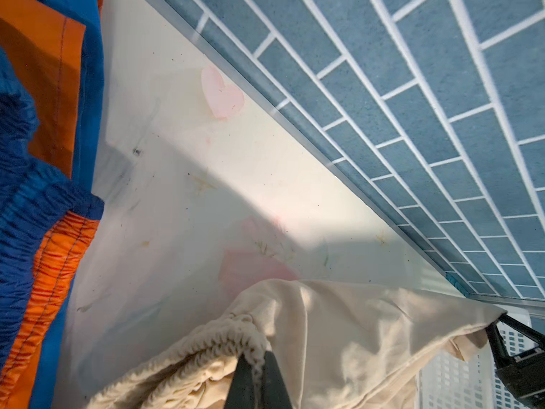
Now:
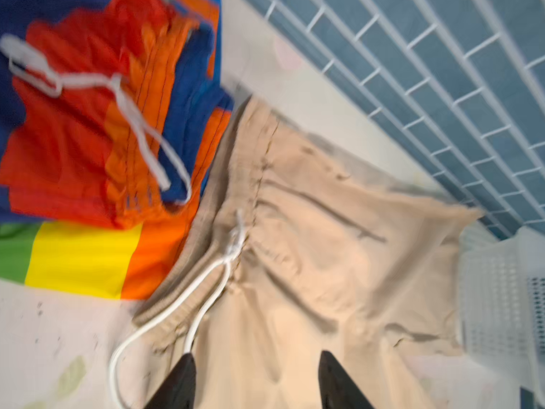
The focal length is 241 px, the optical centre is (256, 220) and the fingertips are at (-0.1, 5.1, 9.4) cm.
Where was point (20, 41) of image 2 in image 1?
out of view
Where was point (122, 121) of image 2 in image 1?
out of view
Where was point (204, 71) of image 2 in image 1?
[17, 166]
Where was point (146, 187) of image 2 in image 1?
out of view
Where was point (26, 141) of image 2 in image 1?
out of view
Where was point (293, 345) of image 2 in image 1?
out of view
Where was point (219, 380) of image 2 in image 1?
out of view
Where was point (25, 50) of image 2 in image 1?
out of view
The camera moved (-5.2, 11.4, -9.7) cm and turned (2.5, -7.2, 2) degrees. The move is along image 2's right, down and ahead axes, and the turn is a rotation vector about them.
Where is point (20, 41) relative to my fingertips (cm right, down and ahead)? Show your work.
In image 1: out of view, so can't triangulate
Depth by eye: about 17.8 cm
Right of the camera: about -17.3 cm
Down from the camera: about -12.4 cm
Offset = (right, down, depth) - fingertips = (-17.3, -12.4, 17.8) - (-0.1, 5.1, 9.4) = (-17.2, -17.5, 8.4) cm
Between the fingers? no
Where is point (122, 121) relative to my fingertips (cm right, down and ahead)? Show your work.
In image 1: out of view, so can't triangulate
Depth by eye: about 19.8 cm
Right of the camera: about -10.9 cm
Down from the camera: about -7.6 cm
Offset = (right, down, depth) - fingertips = (-10.9, -7.6, 19.8) - (-0.1, 5.1, 9.4) = (-10.8, -12.7, 10.4) cm
Between the fingers? no
